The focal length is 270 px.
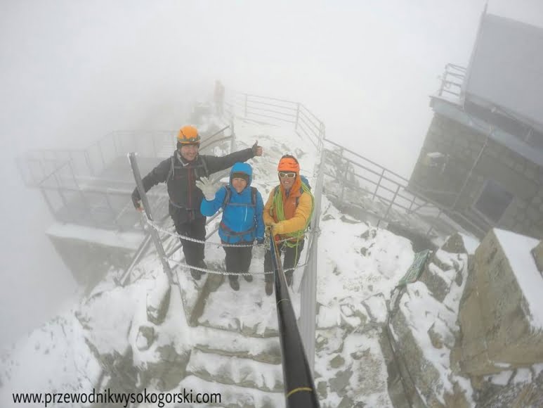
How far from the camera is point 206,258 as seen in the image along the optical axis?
4.74 meters

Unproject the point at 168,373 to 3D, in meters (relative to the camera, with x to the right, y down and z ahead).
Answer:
(-1.65, 2.73, 4.37)

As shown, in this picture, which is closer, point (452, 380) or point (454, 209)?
point (452, 380)

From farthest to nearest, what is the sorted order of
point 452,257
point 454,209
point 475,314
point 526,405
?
1. point 454,209
2. point 452,257
3. point 475,314
4. point 526,405

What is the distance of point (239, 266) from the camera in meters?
4.05

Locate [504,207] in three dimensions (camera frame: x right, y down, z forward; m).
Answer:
(7.28, 0.10, 8.47)

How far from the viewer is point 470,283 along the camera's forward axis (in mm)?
3459

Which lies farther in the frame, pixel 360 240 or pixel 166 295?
pixel 360 240

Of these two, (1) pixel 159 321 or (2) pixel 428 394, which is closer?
(2) pixel 428 394

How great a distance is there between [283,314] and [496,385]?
292 cm

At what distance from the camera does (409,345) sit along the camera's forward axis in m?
3.76

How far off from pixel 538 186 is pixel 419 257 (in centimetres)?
565

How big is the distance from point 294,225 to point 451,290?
2447 millimetres

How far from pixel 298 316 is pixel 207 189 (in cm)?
239

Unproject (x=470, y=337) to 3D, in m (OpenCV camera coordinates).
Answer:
(2.28, 1.52, 3.10)

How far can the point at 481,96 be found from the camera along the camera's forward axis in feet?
26.9

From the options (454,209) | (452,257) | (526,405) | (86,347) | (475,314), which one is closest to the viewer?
(526,405)

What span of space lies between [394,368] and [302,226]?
8.85ft

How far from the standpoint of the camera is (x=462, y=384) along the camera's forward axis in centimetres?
314

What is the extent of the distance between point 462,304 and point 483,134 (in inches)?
288

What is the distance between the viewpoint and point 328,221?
20.3ft

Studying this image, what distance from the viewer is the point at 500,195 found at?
8.54m

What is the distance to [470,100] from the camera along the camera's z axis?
8.53m
